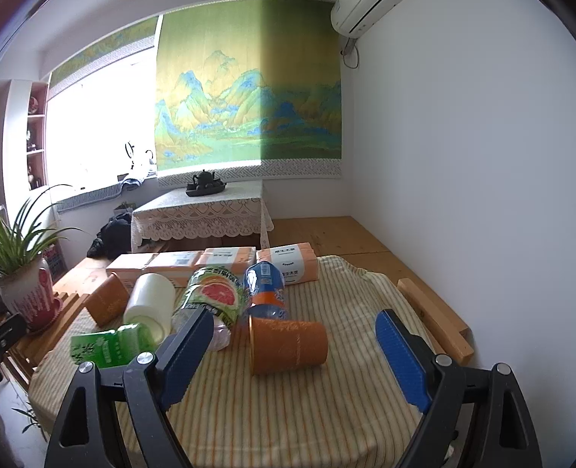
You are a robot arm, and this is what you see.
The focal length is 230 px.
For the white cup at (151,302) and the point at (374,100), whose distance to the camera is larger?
the point at (374,100)
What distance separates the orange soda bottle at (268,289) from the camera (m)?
~0.313m
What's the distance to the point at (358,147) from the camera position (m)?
~1.625m
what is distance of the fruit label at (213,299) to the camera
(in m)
~0.271m
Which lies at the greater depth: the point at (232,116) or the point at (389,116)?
the point at (232,116)
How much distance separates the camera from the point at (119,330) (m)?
~0.213m
